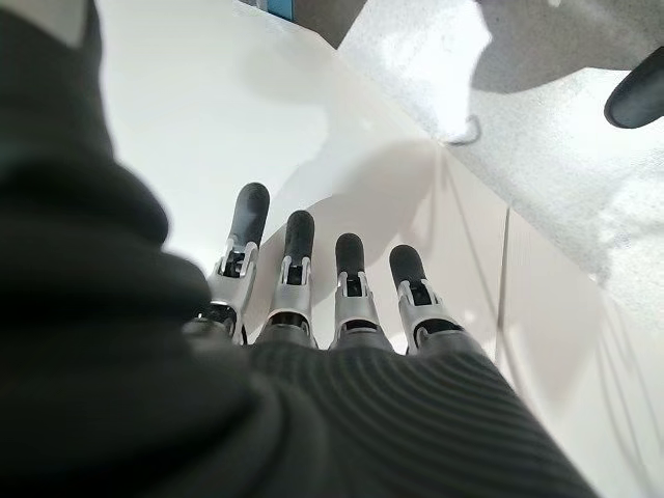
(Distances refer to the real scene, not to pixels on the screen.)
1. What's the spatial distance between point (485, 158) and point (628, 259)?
0.234 m
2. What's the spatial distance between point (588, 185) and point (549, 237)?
0.083 m
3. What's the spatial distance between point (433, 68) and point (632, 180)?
0.305 m
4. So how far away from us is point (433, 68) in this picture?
0.470 m
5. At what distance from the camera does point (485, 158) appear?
0.467 m
